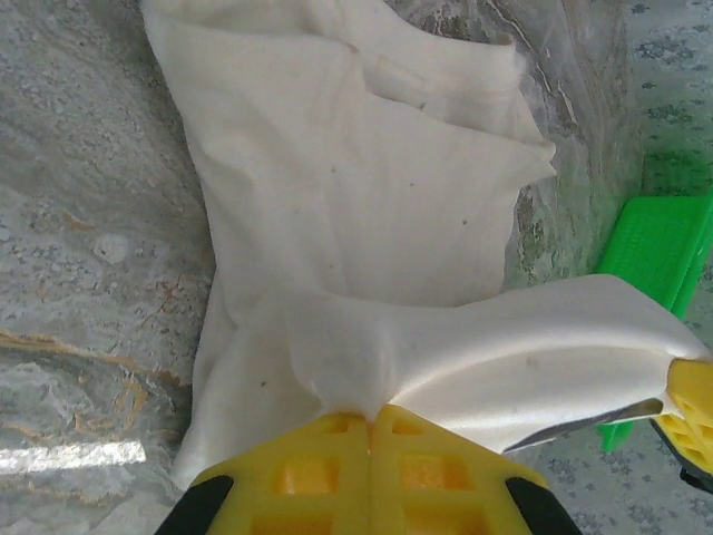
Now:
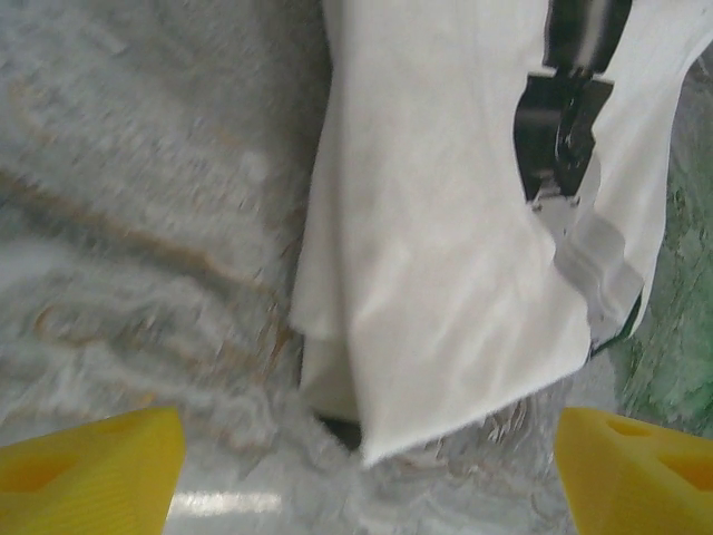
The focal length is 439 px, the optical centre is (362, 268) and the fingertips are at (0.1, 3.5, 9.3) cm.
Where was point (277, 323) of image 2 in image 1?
[136, 387]
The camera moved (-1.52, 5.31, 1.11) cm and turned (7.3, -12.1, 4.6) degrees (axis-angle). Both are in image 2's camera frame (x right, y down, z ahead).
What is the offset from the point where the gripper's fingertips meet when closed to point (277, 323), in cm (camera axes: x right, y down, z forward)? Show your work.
Same point in image 1: (136, 387)
Lens distortion: small
With the camera's turn undone = (136, 387) rotated by (-7.3, 12.1, -4.6) degrees = (248, 451)
Disparity in y = 451 - 323 = 128 px
Pixels from centre = 451 - 268 = 183 px
Depth = (focal length · move down - pixels from centre · move ahead) / disparity = (439 · 5.31 - 183 · 1.11) / 128 = (2331.09 - 203.13) / 128 = 2127.96 / 128 = 16.6 cm
Right of the camera = (x - centre x) · depth / focal length = (277 - 362) · 16.6 / 439 = -3.2 cm
Down from the camera = (y - centre y) · depth / focal length = (323 - 268) · 16.6 / 439 = 2.1 cm
Offset = (right, down, depth) - fingertips = (-3.2, 2.1, 16.6) - (0.1, 3.5, 9.3) = (-3.3, -1.4, 7.3) cm
Is that point where the fingertips would close? no
